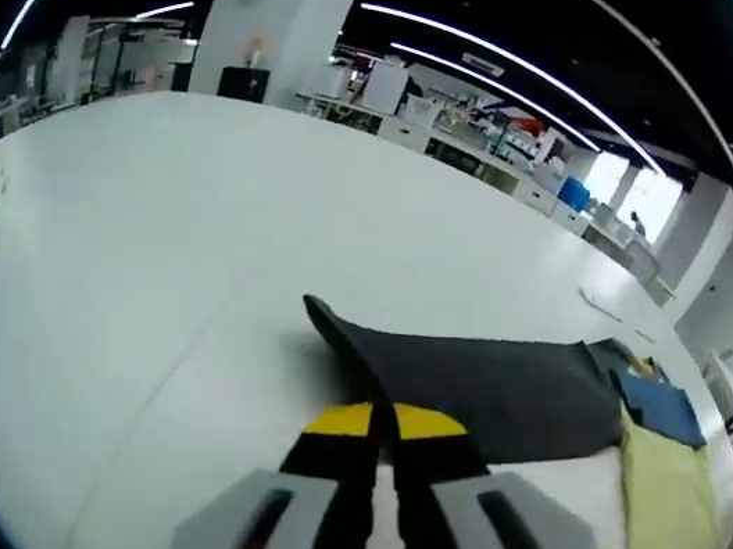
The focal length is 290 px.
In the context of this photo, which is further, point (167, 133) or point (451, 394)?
point (167, 133)

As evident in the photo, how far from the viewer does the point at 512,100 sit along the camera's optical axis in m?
5.247

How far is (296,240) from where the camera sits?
0.886 ft

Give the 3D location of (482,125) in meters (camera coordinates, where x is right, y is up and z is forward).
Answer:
(2.331, 3.080, 5.095)

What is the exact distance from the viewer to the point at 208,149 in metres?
0.409

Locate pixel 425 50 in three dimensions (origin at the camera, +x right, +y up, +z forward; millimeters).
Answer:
(1186, 4823, 4819)

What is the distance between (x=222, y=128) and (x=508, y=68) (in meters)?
6.315

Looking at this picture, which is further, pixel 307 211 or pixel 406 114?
pixel 406 114

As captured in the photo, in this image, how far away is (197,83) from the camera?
1893 millimetres

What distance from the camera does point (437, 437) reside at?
83 millimetres

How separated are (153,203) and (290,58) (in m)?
2.413

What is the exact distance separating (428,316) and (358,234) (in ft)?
0.405

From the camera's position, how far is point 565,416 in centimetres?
18.2

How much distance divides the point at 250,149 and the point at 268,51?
211.2cm

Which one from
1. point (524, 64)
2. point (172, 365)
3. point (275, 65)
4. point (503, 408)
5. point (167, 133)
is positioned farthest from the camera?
point (524, 64)

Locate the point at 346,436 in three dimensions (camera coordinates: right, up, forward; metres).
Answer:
(-0.007, -0.053, 0.085)

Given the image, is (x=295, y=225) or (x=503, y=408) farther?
(x=295, y=225)

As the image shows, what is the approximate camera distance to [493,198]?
2.473 feet

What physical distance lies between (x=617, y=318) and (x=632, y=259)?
249.5cm

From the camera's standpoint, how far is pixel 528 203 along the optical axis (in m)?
2.093

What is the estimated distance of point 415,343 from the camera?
0.684 feet

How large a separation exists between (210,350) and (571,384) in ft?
0.993

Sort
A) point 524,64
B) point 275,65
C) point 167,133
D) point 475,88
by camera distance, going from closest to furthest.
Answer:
1. point 167,133
2. point 275,65
3. point 524,64
4. point 475,88
